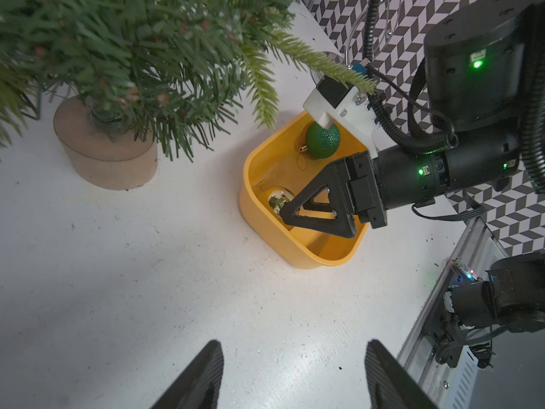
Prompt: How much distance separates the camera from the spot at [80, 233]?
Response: The spot at [80, 233] sits about 0.231 meters away.

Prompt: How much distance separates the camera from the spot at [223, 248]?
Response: The spot at [223, 248] sits about 0.283 meters away.

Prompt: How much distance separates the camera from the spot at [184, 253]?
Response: The spot at [184, 253] sits about 0.261 meters away.

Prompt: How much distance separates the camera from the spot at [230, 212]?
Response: The spot at [230, 212] sits about 0.308 meters away.

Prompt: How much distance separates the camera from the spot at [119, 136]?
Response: The spot at [119, 136] sits about 0.232 meters away.

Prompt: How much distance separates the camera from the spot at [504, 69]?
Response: The spot at [504, 69] sits about 0.144 meters away.

